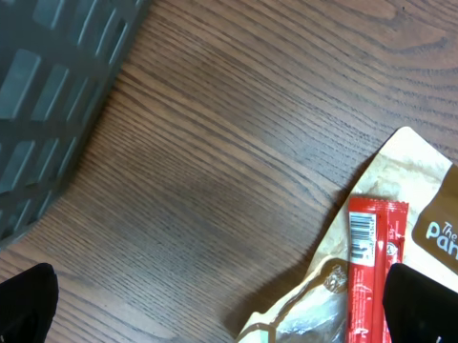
Find the left/right offset of the pouch near column 453, row 214 relative to the tips of the gripper. Use a full sentence. -> Compared with the fingertips, the pouch near column 453, row 214 sits off to the side by 6.2 inches right.
How much does the wrist need to advance for the fingertips to be even with the pouch near column 453, row 214? Use a full sentence. -> The remaining forward travel before the fingers are even with the pouch near column 453, row 214 is 3.9 inches.
